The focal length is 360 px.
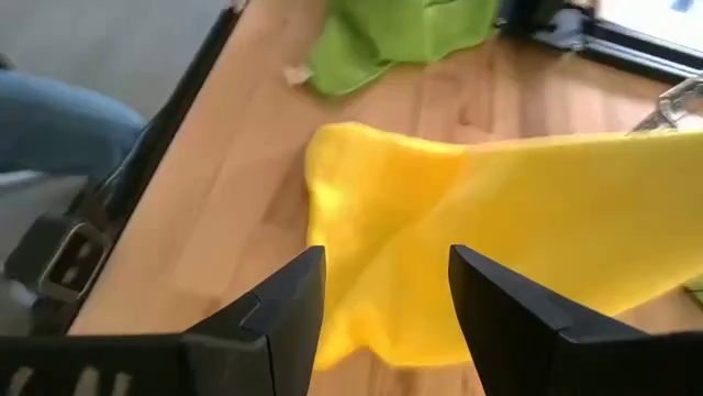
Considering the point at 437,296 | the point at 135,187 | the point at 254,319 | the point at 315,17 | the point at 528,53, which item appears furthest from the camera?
the point at 528,53

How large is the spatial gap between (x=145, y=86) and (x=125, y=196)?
1.149 metres

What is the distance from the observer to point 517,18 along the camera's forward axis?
0.467 meters

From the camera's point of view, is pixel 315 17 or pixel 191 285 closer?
pixel 191 285

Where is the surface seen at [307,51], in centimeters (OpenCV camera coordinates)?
(-5.6, -17.0, 40.8)

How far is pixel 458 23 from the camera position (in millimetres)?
446

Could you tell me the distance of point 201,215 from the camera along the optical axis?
0.304 m

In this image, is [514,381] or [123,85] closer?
[514,381]

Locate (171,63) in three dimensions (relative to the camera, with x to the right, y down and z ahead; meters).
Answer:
(-0.675, -0.498, 1.296)

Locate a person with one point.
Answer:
(55, 125)

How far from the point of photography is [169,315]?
0.267 meters

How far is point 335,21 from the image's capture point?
0.404 meters

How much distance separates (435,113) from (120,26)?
4.814 feet

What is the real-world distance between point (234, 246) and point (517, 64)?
1.371ft

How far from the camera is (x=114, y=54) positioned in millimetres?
1274

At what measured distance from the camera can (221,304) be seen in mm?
277

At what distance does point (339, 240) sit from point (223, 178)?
120 mm

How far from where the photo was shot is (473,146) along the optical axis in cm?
39.2
